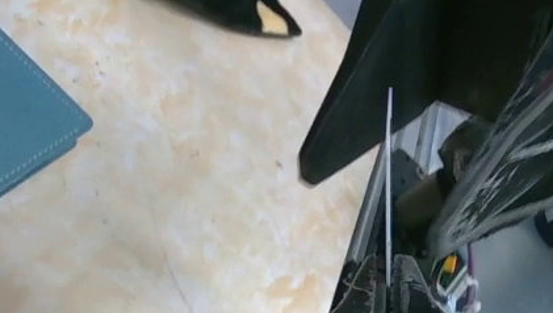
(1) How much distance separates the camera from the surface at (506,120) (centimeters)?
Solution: 15.3 centimeters
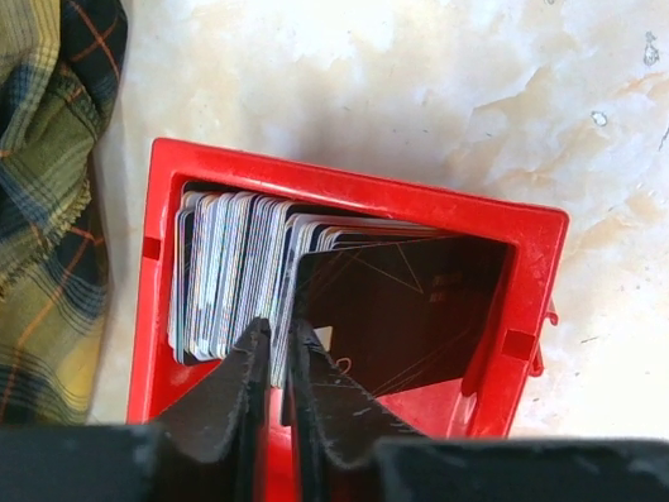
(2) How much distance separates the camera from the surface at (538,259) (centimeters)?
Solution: 13.9 centimeters
